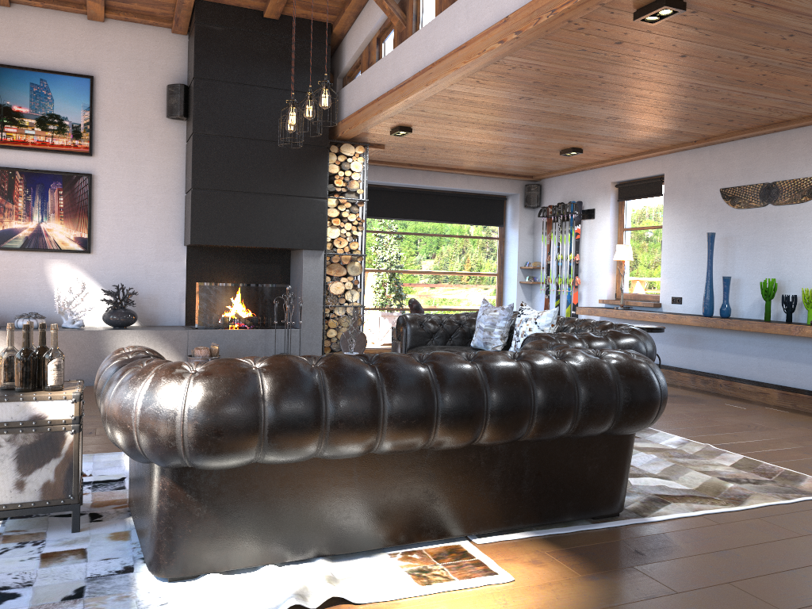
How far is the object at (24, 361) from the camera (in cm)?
300.2
